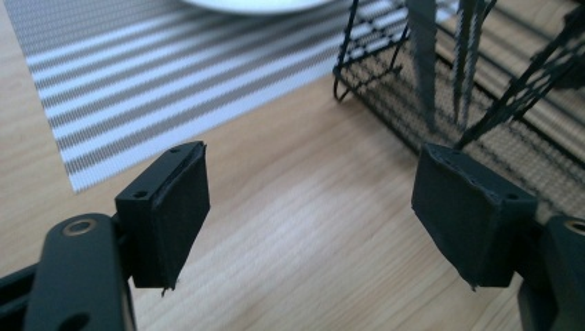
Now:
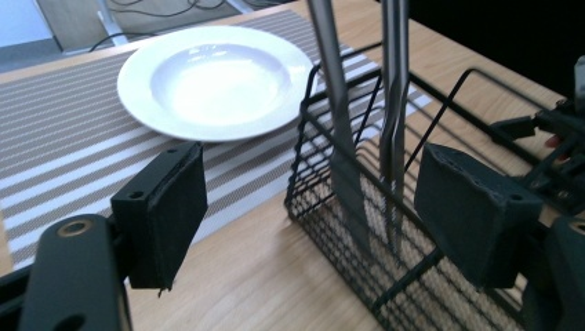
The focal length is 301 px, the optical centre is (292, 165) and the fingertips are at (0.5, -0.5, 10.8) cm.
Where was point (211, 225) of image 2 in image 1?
[248, 104]
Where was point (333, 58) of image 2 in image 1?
out of view
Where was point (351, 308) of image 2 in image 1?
[405, 182]
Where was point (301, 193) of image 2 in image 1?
[351, 71]
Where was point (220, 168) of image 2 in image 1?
[256, 52]
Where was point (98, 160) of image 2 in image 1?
[126, 42]
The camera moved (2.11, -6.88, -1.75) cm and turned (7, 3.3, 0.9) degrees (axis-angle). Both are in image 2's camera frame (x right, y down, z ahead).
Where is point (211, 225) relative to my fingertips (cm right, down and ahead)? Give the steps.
In image 1: (248, 104)
Lens distortion: small
Corrected for the turn = (248, 104) rotated by (-7, -3.3, -0.9) degrees = (230, 142)
Shift in y = 142 - 225 = -83 px
Pixels from centre = 142 - 165 = -23 px
Depth = (focal length * move down - pixels from centre * move ahead) / shift = (301 * (-6.88) - (-23) * (-1.75)) / (-83) = (-2070.88 - 40.25) / (-83) = -2111.13 / (-83) = 25.4 cm
Right of the camera = (x - centre x) * depth / focal length = (211 - 292) * 25.4 / 301 = -6.8 cm
Down from the camera = (y - centre y) * depth / focal length = (225 - 165) * 25.4 / 301 = 5.1 cm
Offset = (right, down, depth) - fingertips = (-6.8, 5.1, 25.4) - (0.5, -0.5, 10.8) = (-7.3, 5.6, 14.6) cm
Is that point where the fingertips would close? no
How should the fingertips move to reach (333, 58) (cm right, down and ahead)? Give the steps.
In image 1: out of view, so can't triangulate
Depth by eye ~ 15.1 cm
Right of the camera = (x - centre x) * depth / focal length = (333 - 292) * 15.1 / 301 = 2.1 cm
Down from the camera = (y - centre y) * depth / focal length = (58 - 165) * 15.1 / 301 = -5.4 cm
Offset = (right, down, depth) - fingertips = (2.1, -5.4, 15.1) - (0.5, -0.5, 10.8) = (1.6, -4.9, 4.3) cm
Is that point where the fingertips would close? no
